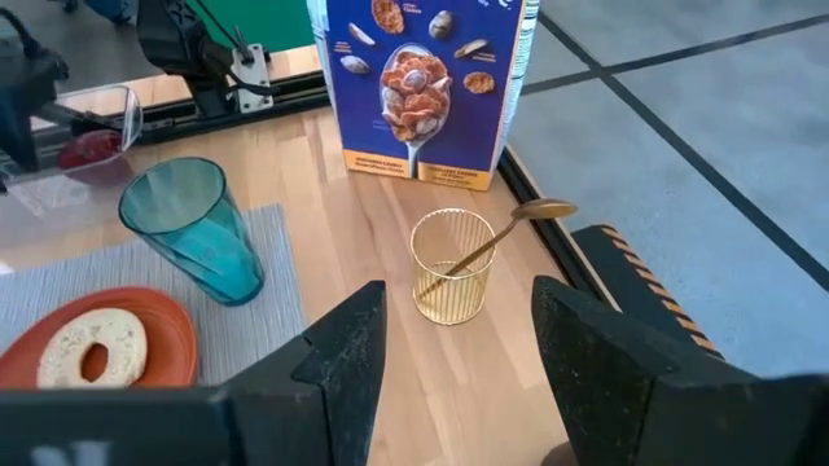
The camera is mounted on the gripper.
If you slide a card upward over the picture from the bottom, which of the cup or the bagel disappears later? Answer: the cup
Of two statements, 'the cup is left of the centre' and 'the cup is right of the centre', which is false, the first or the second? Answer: the second
